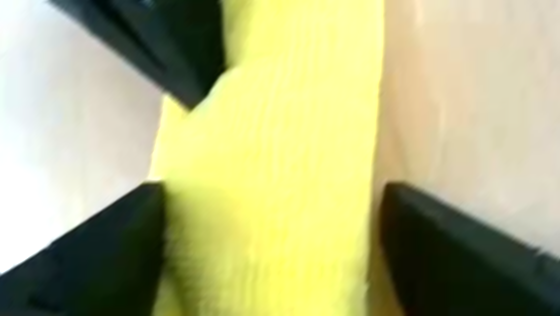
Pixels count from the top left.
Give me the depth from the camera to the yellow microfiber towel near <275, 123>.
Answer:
~99 mm
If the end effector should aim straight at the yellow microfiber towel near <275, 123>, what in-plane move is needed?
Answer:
Right 0 mm / up 19 mm
